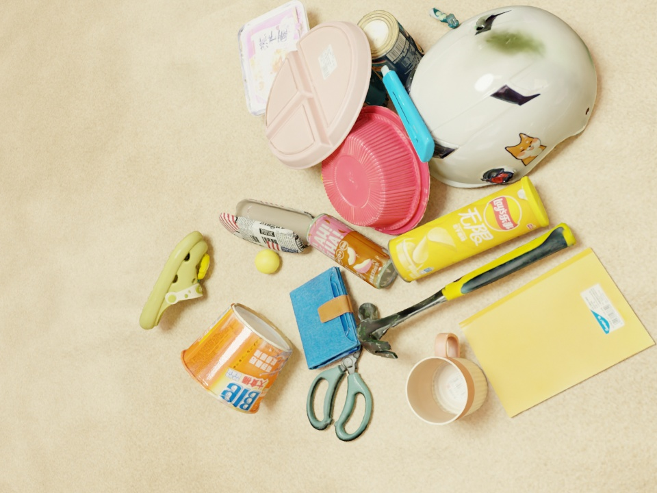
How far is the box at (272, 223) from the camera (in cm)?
101.3
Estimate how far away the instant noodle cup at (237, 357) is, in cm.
96.8
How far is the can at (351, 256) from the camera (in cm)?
94.9
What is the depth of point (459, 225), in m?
0.831
